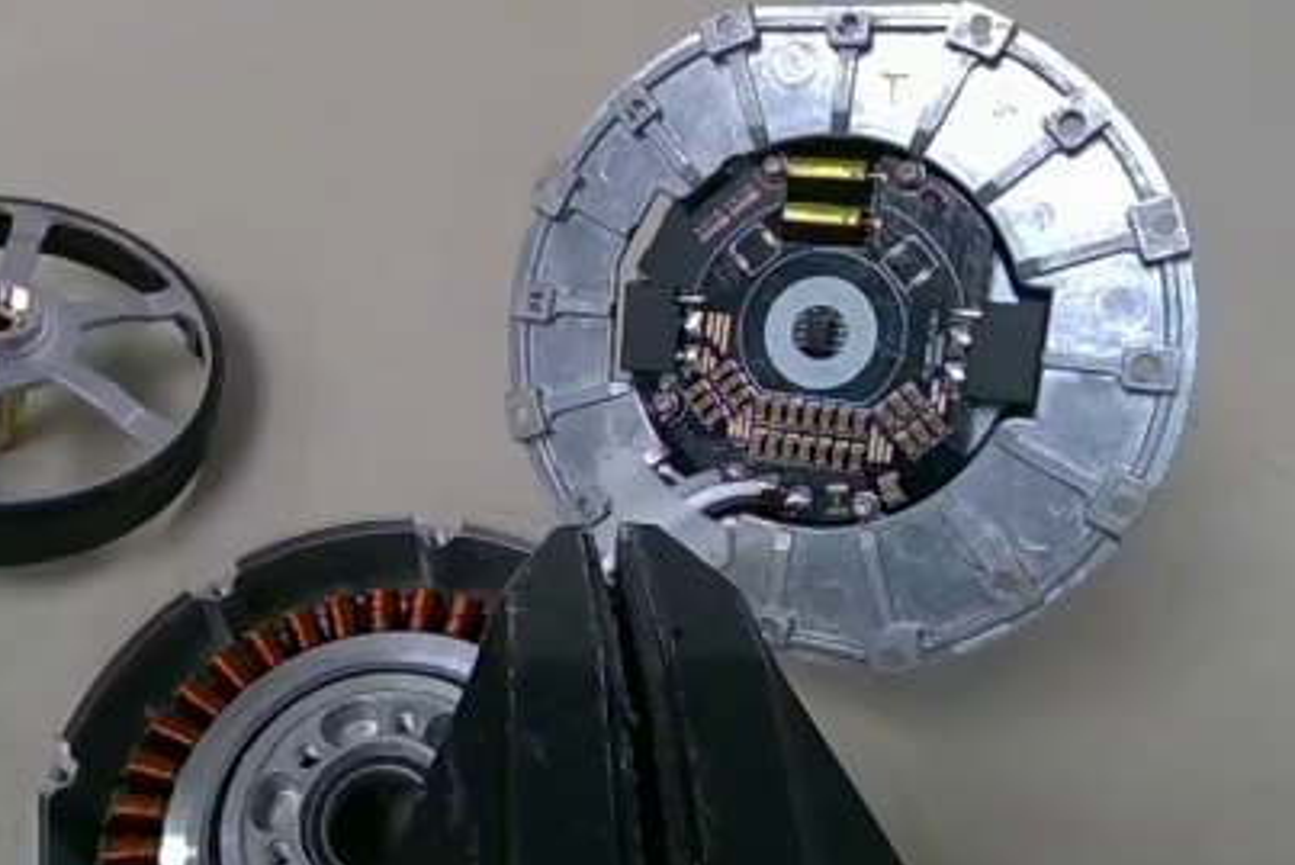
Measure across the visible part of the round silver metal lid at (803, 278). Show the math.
Real span ≈ 8.8 cm
Edge pixels: (575, 143), (1156, 488)
Apparent span = √((1156 − 575)² + (488 − 143)²) = 676 px
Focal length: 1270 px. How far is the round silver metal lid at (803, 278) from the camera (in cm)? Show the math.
Distance = focal length × real span ÷ apparent span = 1270 × 8.8 ÷ 676 = 16.5 cm
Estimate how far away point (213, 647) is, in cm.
18.1
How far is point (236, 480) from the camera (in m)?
0.21
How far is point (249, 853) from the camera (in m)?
0.16
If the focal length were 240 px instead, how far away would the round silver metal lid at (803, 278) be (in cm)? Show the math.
Distance = focal length × real span ÷ apparent span = 240 × 8.8 ÷ 676 = 3.1 cm
